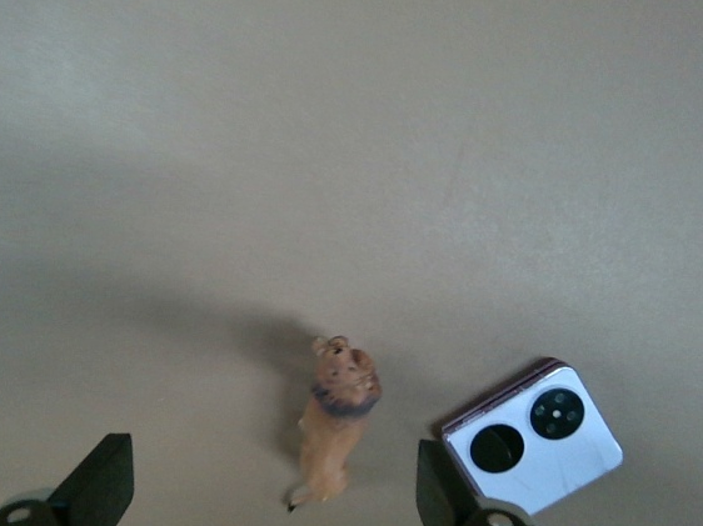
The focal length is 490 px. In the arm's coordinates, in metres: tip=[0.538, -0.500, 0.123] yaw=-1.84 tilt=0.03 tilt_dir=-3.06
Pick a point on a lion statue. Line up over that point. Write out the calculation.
Lion statue: pixel (334, 421)
Spot straight below the gripper: (287, 364)
Error right in the picture ≈ 0.025 m
Error up in the picture ≈ -0.015 m
Picture right, in the arm's axes = (cos(yaw), sin(yaw)) = (cos(-1.84), sin(-1.84)) = (-0.266, -0.964)
Picture up, in the arm's axes = (-sin(yaw), cos(yaw)) = (0.964, -0.266)
Move = error right × picture right + error up × picture up = 0.025 × (-0.266, -0.964) + (-0.015) × (0.964, -0.266) = (-0.021, -0.020) m
Target = tip + move = (0.538, -0.500) + (-0.021, -0.020) = (0.517, -0.520) m
Distance to move = √((-0.021)² + (-0.020)²) = 0.029 m
Lined up already (within 0.02 m)? 0.029 ≥ 0.02, so no
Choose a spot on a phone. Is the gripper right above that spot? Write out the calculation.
Phone: pixel (534, 434)
Spot straight below the gripper: (287, 364)
Error right in the picture ≈ 0.144 m
Error up in the picture ≈ -0.042 m
Picture right, in the arm's axes = (cos(yaw), sin(yaw)) = (cos(-1.84), sin(-1.84)) = (-0.266, -0.964)
Picture up, in the arm's axes = (-sin(yaw), cos(yaw)) = (0.964, -0.266)
Move = error right × picture right + error up × picture up = 0.144 × (-0.266, -0.964) + (-0.042) × (0.964, -0.266) = (-0.079, -0.128) m
Target = tip + move = (0.538, -0.500) + (-0.079, -0.128) = (0.459, -0.628) m
Distance to move = √((-0.079)² + (-0.128)²) = 0.150 m
Lined up (within 0.02 m)? 0.150 ≥ 0.02, so no
